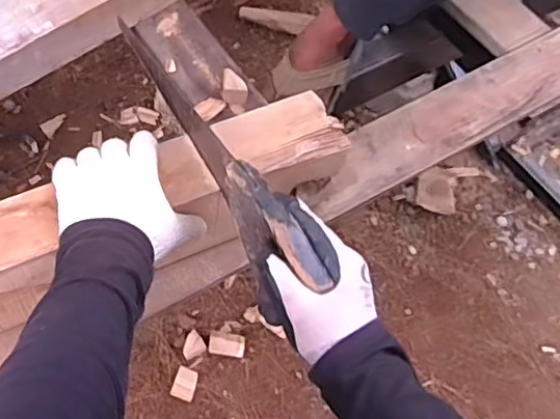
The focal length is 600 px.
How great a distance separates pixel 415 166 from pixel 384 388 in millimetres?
437

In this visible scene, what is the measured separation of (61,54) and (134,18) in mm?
130

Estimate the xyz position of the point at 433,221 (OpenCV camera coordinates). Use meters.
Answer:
(0.387, 0.036, 1.717)

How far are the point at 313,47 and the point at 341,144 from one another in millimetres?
274

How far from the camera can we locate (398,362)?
1.554 ft

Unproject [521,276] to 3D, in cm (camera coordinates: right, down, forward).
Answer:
(58.3, 17.4, 166.6)

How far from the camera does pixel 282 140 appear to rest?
0.63 m

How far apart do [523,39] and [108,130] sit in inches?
44.46

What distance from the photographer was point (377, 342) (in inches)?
18.70

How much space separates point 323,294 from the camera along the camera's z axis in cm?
45.8

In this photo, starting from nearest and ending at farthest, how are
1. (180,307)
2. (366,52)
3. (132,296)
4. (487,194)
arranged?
(132,296) < (366,52) < (180,307) < (487,194)

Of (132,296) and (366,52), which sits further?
(366,52)

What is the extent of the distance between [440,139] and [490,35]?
0.24 m

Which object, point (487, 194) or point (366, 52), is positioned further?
point (487, 194)

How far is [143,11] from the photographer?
84.1 centimetres

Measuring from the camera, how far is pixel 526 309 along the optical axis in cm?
161.6

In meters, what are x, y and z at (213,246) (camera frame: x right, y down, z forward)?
(-0.083, 0.044, 0.692)

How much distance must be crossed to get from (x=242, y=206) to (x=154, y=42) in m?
0.42

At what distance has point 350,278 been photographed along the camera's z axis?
470mm

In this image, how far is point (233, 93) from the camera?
0.81 metres

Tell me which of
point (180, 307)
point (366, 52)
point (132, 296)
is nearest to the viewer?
point (132, 296)

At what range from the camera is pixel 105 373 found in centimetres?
38.2
